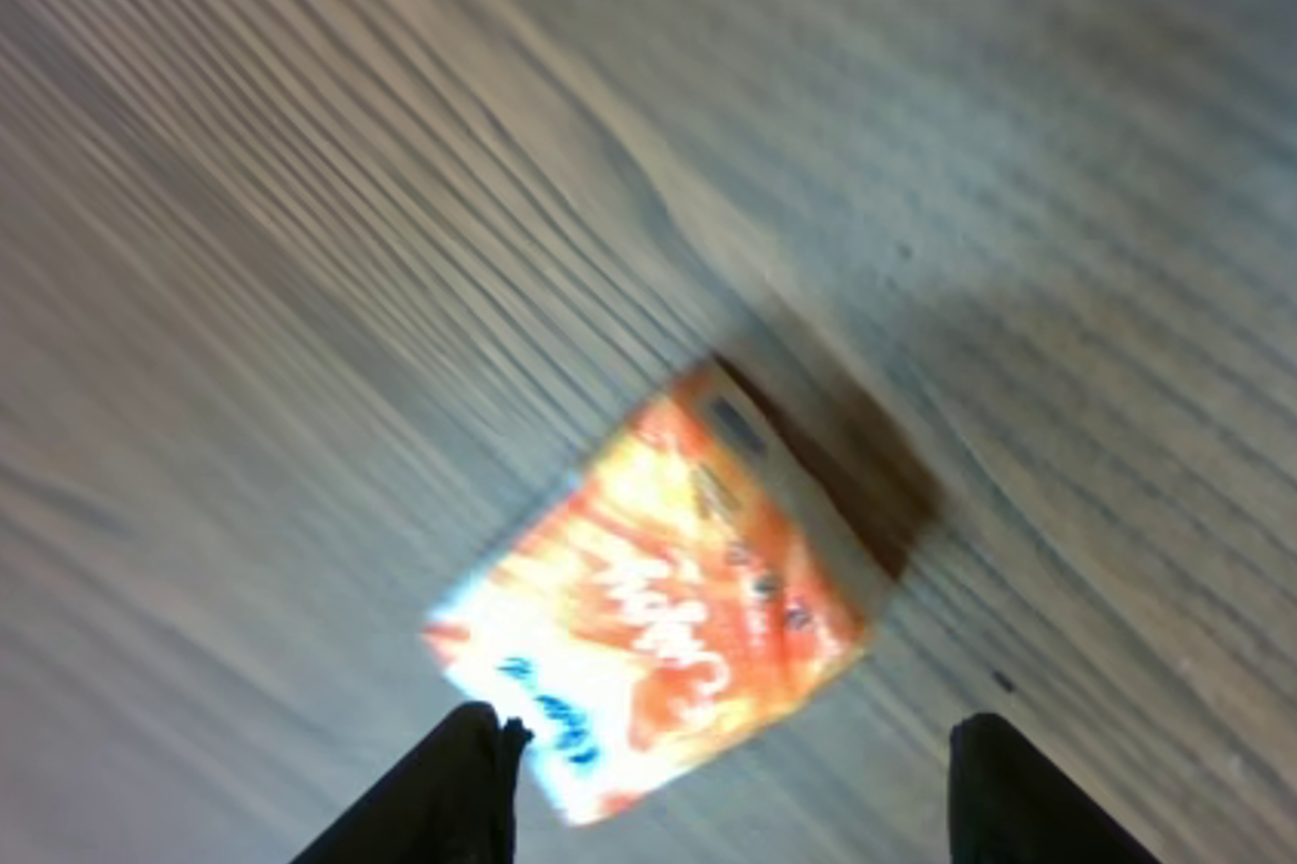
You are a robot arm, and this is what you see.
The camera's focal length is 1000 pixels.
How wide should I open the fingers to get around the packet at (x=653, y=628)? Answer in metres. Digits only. 0.069
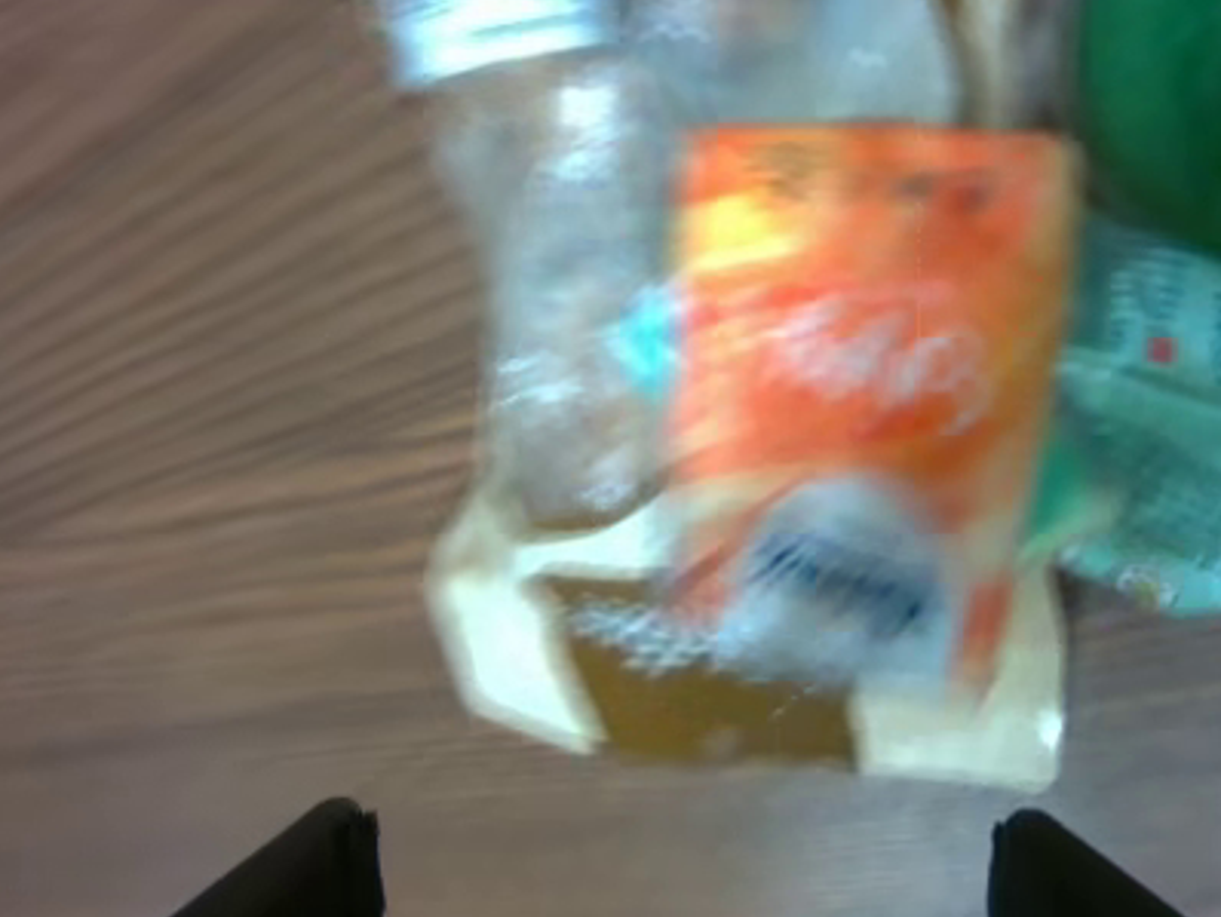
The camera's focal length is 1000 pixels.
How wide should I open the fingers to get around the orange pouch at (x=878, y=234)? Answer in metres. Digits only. 0.051
